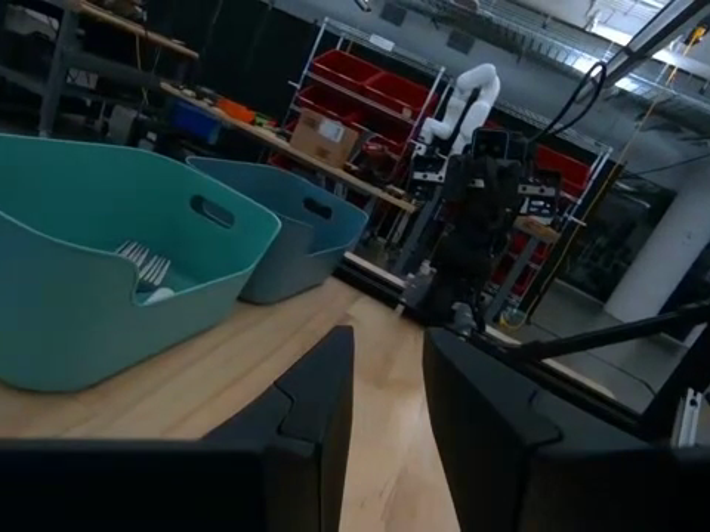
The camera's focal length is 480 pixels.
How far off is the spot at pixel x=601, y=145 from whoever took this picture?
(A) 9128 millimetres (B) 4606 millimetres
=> B
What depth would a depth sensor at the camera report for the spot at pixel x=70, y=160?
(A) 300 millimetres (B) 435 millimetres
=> B
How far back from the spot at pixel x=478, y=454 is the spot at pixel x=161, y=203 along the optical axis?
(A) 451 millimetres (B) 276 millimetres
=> A
